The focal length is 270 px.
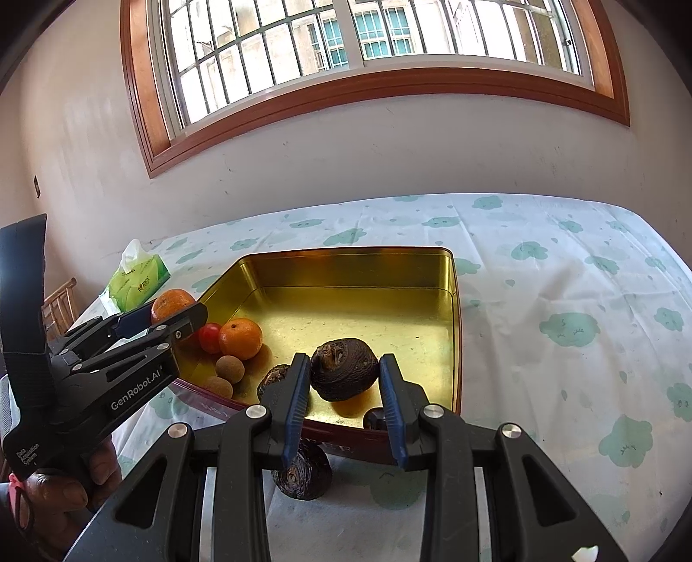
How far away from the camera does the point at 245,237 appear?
19.94 inches

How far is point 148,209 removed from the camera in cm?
81.4

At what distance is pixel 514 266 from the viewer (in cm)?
26.8

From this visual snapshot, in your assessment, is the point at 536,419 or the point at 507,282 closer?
the point at 536,419

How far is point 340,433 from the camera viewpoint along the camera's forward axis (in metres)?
0.120

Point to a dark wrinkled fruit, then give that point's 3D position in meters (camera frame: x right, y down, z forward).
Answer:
[345,368], at (0.000, 0.033, 0.114)

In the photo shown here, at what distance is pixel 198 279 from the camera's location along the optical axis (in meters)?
0.405

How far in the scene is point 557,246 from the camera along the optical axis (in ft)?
0.923

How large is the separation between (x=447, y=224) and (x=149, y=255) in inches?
20.63

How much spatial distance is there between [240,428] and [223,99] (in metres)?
1.093

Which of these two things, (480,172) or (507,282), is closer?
(507,282)

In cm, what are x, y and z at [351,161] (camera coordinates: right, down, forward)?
(1.7, -32.3, 59.6)

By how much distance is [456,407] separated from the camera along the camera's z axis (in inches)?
4.52

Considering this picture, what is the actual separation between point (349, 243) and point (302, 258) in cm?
12.0

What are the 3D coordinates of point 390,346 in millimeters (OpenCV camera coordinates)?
(39, 44, 219)

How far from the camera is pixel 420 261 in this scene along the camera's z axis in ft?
0.805

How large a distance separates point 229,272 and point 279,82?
79.2 centimetres

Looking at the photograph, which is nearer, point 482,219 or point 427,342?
point 427,342
